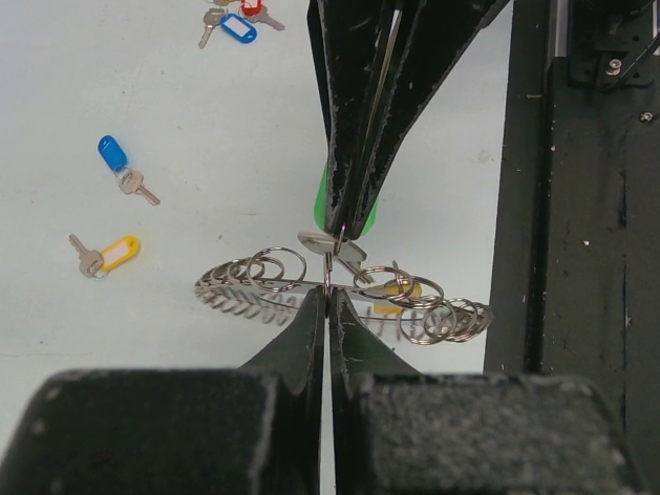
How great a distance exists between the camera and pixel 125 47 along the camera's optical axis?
0.474 metres

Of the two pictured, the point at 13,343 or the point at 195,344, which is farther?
the point at 13,343

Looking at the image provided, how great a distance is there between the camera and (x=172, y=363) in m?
0.363

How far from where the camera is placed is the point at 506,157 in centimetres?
38.0

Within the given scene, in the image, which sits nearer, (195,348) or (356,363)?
(356,363)

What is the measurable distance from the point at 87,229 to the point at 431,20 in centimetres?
42.2

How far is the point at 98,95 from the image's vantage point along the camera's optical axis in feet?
1.509

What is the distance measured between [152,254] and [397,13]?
363 millimetres

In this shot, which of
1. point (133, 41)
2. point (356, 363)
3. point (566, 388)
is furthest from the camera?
point (133, 41)

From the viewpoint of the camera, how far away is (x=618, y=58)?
1.213ft

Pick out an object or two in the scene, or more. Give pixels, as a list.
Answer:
- keyring (245, 280)

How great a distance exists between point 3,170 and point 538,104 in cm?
56.7

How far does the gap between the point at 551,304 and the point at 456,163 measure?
0.148m

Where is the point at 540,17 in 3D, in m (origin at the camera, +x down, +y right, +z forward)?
(-0.237, 0.217, 0.418)

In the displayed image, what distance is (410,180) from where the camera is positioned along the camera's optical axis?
380 millimetres

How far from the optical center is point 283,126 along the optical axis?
0.414 m

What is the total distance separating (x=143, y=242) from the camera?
400mm

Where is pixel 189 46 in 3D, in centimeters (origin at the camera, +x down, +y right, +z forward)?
(-22.7, -15.9, 46.1)
